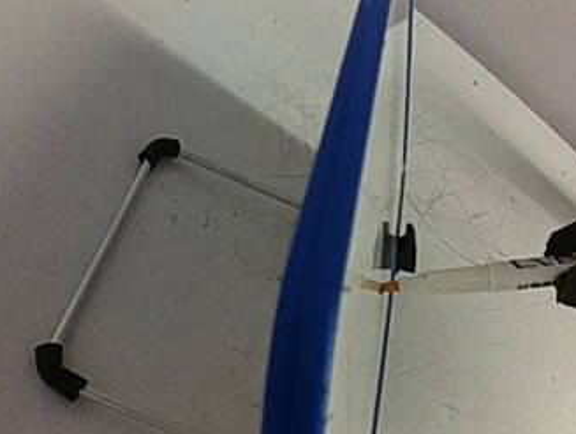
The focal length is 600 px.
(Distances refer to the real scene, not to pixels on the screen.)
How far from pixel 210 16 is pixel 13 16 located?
0.157m

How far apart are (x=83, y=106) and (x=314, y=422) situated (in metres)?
0.300

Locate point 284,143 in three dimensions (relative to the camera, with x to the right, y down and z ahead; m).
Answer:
(-0.002, -0.048, 0.392)

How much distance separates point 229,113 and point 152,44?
0.071 metres

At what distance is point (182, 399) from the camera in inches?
9.91

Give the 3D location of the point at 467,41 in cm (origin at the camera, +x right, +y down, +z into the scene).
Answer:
(22.2, -21.7, 69.9)

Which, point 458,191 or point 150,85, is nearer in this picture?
point 150,85

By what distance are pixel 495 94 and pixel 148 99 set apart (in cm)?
44.3

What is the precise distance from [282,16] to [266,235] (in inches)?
9.38

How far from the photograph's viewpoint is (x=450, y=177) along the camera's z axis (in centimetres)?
47.7

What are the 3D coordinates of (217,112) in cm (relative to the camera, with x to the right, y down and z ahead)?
(-4.5, -6.6, 37.5)

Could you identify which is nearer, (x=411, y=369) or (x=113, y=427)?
(x=113, y=427)

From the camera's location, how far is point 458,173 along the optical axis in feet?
1.611

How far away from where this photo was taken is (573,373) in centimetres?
41.0

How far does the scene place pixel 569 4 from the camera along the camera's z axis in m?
0.627

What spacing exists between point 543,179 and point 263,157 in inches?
13.74

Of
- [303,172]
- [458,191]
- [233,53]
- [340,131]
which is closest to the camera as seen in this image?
[340,131]

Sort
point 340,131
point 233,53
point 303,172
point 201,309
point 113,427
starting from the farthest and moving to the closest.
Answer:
point 233,53 → point 303,172 → point 201,309 → point 113,427 → point 340,131

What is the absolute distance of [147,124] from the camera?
0.338 meters

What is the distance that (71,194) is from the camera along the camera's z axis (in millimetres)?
282

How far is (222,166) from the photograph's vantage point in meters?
0.350

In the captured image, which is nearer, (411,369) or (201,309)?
(201,309)

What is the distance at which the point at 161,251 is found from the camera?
0.961ft
